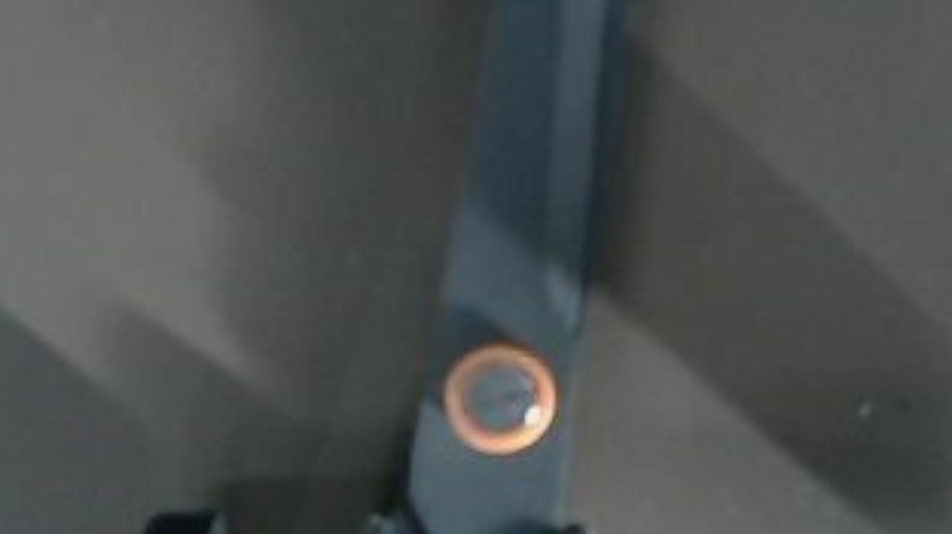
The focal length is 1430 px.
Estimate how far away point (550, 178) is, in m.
0.135
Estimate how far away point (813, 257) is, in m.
0.142
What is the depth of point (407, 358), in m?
0.144
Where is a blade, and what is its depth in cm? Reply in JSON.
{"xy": [523, 233], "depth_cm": 13.6}
